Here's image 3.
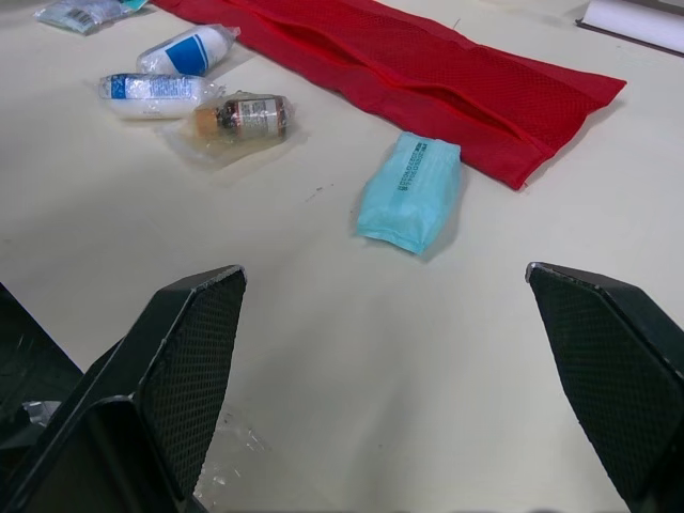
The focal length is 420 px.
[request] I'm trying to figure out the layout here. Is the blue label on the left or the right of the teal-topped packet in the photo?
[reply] Left.
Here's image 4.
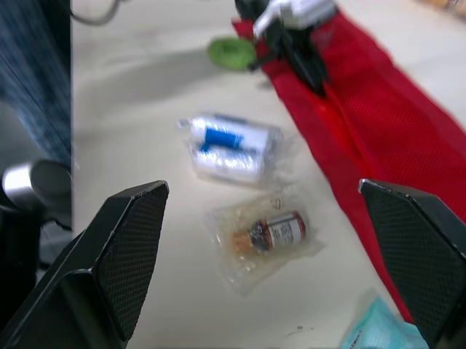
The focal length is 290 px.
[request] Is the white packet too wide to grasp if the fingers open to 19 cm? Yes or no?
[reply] No.
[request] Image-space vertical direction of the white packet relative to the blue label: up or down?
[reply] Down.
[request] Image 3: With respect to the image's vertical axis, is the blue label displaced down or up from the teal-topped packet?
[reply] Up.
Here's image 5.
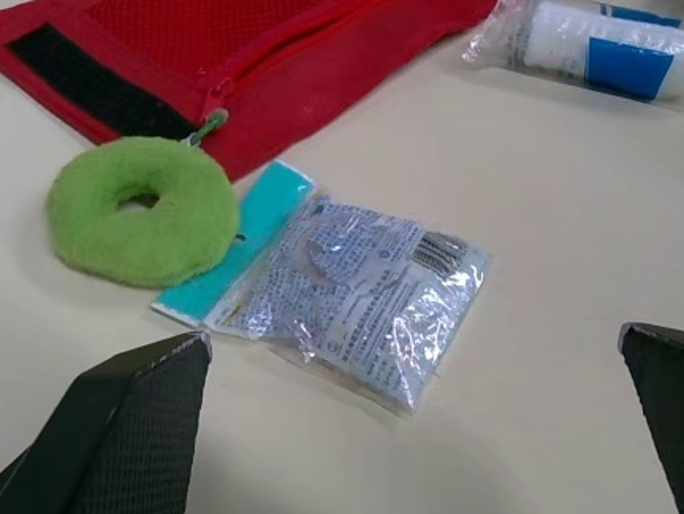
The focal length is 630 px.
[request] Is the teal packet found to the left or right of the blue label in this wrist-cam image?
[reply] Left.
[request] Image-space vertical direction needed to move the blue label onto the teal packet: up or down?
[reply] Down.
